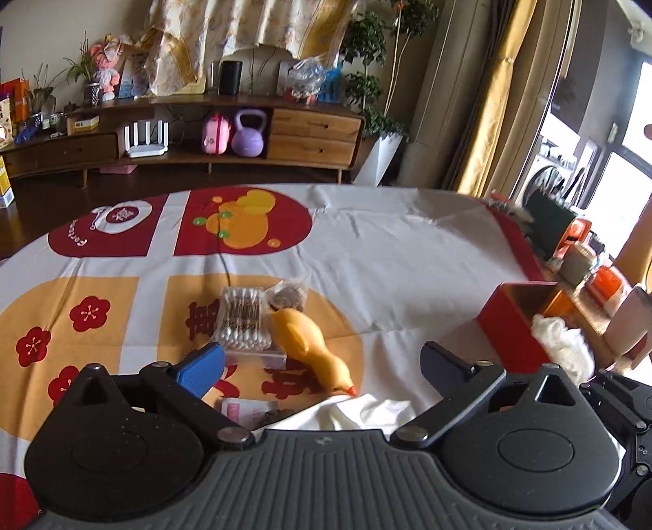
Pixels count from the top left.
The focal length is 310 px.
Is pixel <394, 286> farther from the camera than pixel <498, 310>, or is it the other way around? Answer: pixel <394, 286>
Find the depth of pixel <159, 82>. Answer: 125.2 centimetres
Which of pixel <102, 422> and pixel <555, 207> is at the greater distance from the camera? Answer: pixel <555, 207>
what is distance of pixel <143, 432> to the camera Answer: 5.0 centimetres
